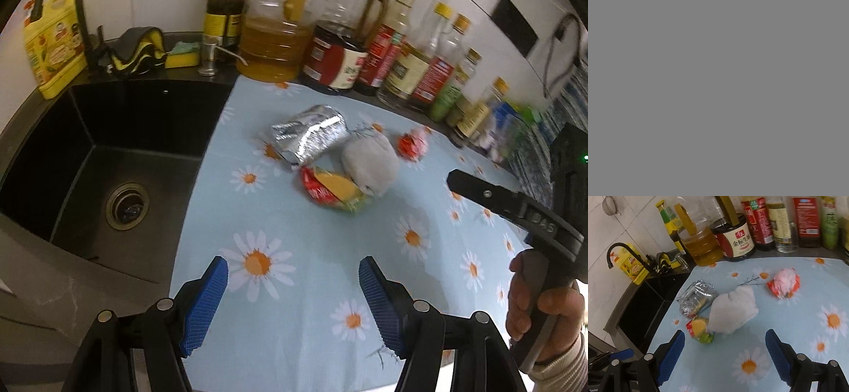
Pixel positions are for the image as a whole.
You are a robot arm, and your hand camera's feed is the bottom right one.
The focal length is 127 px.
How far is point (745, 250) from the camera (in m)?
0.317
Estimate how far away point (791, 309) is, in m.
0.201
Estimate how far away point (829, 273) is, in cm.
20.2
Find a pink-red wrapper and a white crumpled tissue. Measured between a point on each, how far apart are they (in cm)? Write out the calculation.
Pink-red wrapper: pixel (784, 282), depth ~ 19.4 cm
White crumpled tissue: pixel (733, 310), depth ~ 20.9 cm
Gap in the image plane ~ 9.7 cm
Depth gap = 20.9 - 19.4 = 1.5 cm
Total distance = sqrt(gap in the image plane**2 + depth gap**2) = sqrt(9.7**2 + 1.5**2) = 9.8 cm
